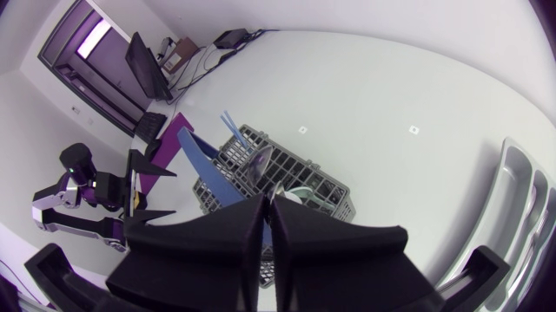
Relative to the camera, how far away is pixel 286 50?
0.64 meters

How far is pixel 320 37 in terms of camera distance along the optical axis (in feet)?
1.93

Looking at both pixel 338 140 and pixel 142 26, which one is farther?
pixel 142 26

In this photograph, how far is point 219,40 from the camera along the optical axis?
38.72 inches

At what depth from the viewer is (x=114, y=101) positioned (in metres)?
3.17

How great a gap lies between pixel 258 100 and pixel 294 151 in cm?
23.1

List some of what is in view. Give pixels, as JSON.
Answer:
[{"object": "organizer", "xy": [512, 217]}, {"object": "basket", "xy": [278, 177]}]

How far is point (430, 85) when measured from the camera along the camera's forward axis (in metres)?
0.30

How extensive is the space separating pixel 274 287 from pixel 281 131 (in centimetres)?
33.0

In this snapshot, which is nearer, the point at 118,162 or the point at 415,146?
the point at 415,146

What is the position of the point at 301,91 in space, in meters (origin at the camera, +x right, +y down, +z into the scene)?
(0.082, -0.141, 0.490)

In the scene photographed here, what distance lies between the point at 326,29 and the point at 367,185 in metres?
0.57

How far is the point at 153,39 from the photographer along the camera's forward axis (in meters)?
2.02

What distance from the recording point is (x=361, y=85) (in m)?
0.40

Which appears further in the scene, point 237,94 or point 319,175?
point 237,94

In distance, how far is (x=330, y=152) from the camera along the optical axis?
36.3 centimetres

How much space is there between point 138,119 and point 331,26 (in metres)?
4.42

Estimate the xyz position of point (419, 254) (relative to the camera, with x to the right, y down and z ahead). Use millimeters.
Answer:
(217, 158, 193)
